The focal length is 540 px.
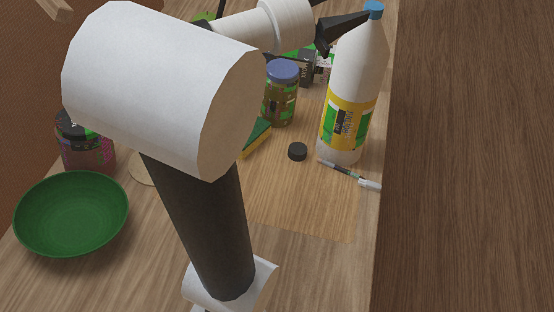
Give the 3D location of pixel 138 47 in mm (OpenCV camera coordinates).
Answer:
(-76, -59, 297)

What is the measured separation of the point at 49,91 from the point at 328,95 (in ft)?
2.488

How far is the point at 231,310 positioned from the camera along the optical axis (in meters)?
0.629

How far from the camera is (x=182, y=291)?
2.134 feet

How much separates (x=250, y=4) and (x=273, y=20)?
0.768 meters

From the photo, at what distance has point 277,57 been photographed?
1.124 meters

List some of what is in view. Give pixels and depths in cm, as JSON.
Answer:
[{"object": "bottle", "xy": [353, 89], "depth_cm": 88.6}, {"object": "pen", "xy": [339, 168], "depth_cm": 100.0}, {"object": "bowl", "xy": [70, 214], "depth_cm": 87.6}, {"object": "jar", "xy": [280, 92], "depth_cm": 99.9}]

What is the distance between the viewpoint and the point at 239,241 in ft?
1.645

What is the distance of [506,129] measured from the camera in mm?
2168

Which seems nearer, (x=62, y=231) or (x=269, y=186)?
(x=62, y=231)

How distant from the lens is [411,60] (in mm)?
2433

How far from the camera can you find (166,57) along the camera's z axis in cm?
29.3

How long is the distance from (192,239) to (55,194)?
50.6 cm

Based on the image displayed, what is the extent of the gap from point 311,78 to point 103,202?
0.532 meters

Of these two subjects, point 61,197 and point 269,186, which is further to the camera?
point 269,186

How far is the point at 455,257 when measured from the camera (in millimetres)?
1706

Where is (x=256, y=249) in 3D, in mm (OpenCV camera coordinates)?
(-32, 150, 869)

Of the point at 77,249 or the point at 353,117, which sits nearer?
the point at 77,249
